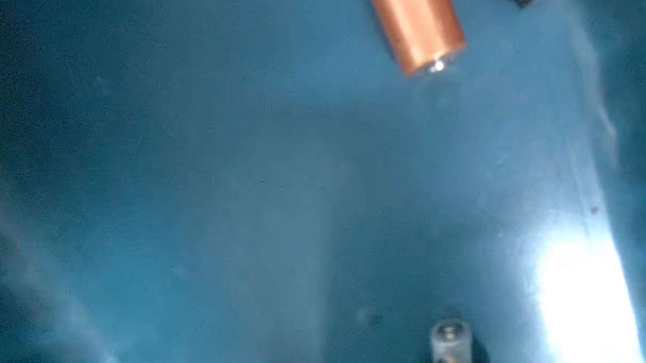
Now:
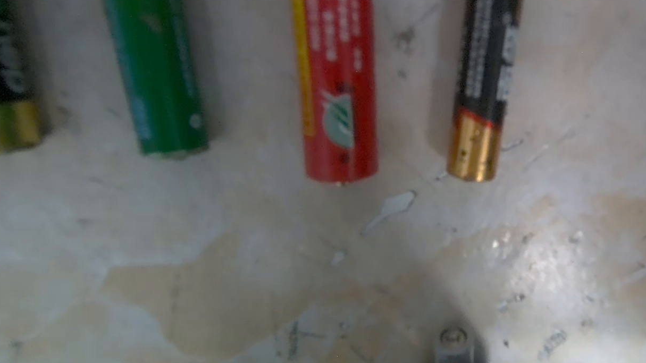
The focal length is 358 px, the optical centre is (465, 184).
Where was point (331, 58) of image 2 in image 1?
out of view
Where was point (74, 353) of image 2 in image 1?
out of view
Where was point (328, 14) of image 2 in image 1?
out of view
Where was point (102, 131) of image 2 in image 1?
out of view
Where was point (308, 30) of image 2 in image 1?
out of view
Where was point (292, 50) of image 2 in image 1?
out of view
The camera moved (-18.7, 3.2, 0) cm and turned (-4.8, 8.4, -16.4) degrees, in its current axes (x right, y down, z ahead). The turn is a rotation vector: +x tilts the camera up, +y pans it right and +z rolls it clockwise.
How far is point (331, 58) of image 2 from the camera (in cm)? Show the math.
Match in image 1: out of view, so can't triangulate
Estimated depth ≈ 5.6 cm
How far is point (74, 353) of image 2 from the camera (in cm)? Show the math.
Match in image 1: out of view, so can't triangulate
Estimated depth ≈ 8.1 cm
